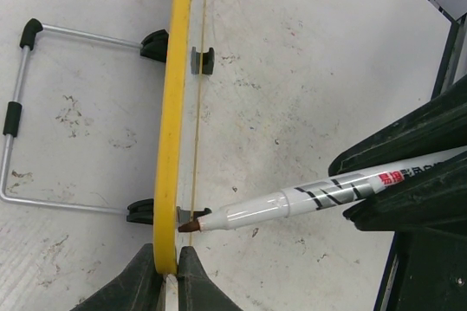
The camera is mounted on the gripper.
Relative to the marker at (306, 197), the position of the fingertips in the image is lower.
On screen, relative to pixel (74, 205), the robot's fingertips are lower.
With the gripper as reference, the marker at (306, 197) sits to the right.
